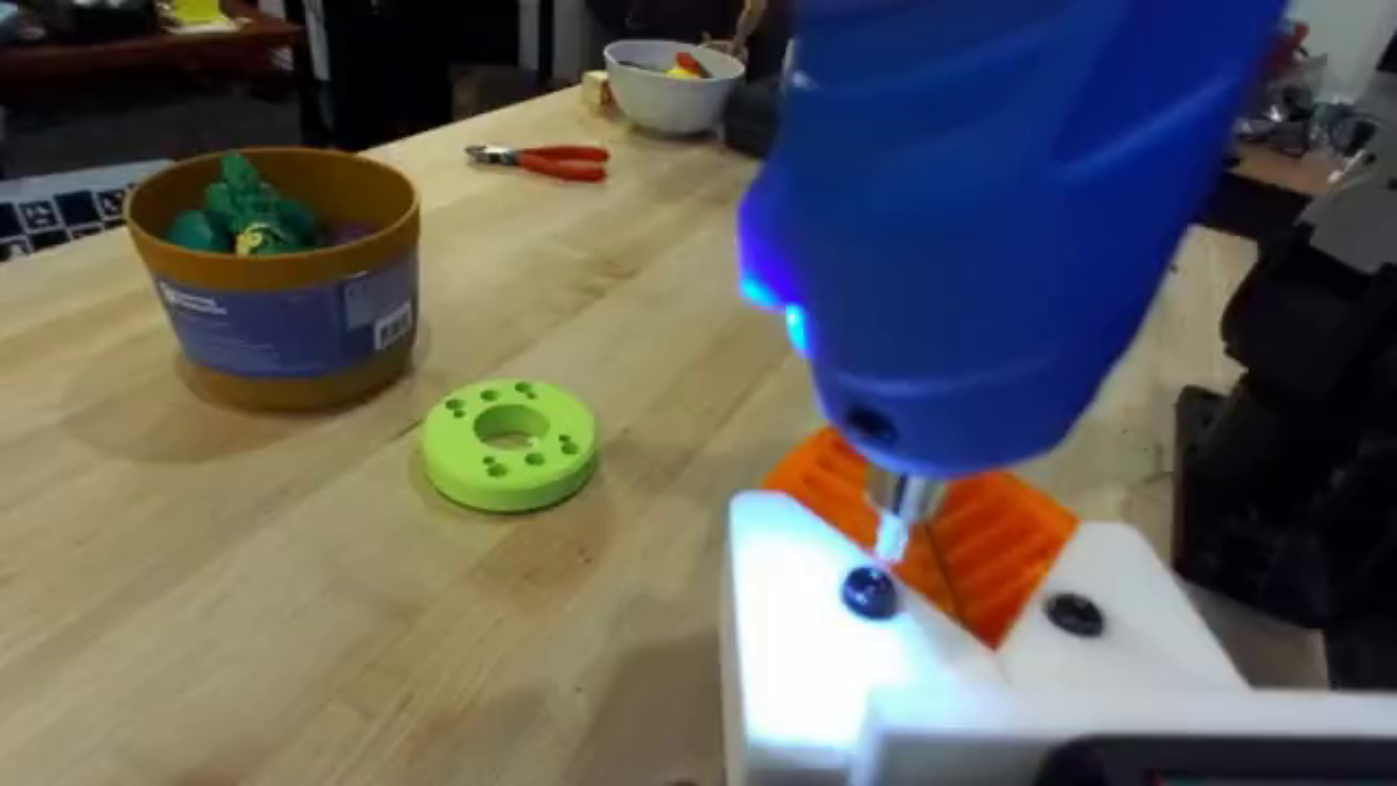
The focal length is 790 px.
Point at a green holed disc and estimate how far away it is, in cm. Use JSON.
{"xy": [507, 444], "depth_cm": 42.0}
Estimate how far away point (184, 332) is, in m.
0.394
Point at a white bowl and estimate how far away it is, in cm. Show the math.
Pixel: (664, 81)
Edges: (610, 87), (732, 87)
Size in the image = 732 - 610 = 122 px
Real size ≈ 12.8 cm
Depth = focal length × real size / size in the image = 790 × 12.8 / 122 = 82.9 cm
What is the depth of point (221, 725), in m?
0.285
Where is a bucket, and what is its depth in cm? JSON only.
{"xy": [276, 276], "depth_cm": 36.5}
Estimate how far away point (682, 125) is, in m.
0.842
